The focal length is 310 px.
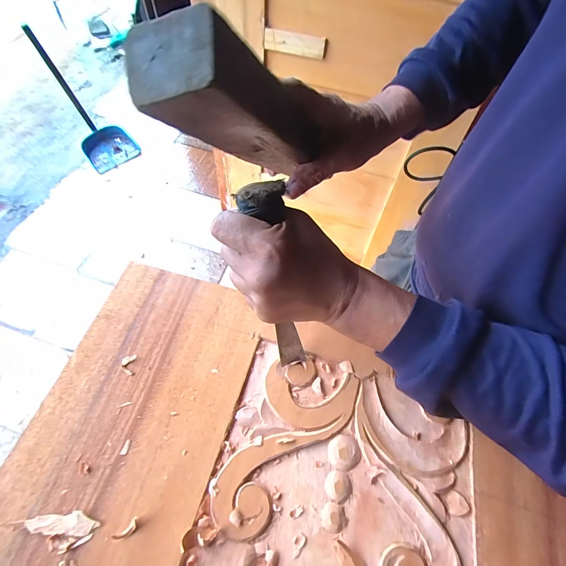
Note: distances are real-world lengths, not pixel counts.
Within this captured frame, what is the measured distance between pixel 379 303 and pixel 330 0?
0.79 meters

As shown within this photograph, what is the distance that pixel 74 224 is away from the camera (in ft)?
4.82

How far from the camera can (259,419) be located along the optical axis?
1.010ft

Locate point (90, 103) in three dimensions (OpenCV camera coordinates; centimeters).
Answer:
(-110.9, -103.4, 179.6)

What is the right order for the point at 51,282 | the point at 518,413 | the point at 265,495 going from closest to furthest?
the point at 518,413
the point at 265,495
the point at 51,282

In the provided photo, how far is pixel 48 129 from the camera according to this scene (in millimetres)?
1776

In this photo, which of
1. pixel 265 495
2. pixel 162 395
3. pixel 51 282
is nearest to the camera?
pixel 265 495

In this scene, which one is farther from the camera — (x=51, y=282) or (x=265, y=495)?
(x=51, y=282)

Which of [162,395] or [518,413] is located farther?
[162,395]

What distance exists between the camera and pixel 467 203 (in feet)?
0.93

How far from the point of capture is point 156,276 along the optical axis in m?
0.38

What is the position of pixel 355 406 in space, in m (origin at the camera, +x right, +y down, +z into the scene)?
(0.073, 0.124, 0.313)

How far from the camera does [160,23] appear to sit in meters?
0.16

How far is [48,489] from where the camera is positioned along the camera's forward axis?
274mm

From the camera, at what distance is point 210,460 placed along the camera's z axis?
28.8 centimetres

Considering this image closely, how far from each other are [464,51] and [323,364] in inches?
13.75

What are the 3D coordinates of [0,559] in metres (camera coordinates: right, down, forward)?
(-0.227, 0.222, 0.251)

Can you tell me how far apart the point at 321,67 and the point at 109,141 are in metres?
1.34

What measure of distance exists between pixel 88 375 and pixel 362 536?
297 millimetres

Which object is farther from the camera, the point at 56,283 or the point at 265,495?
the point at 56,283

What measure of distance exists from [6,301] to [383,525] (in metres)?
1.56

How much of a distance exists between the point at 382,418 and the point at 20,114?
8.495 ft

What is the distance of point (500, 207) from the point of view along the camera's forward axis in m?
0.25
